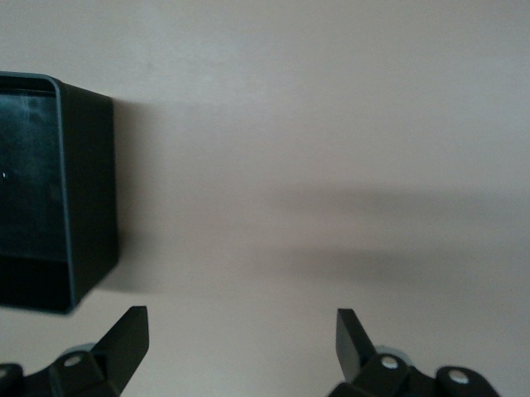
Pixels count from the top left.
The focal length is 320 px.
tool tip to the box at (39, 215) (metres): 0.394
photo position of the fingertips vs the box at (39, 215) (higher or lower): lower
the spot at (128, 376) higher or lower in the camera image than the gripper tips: lower
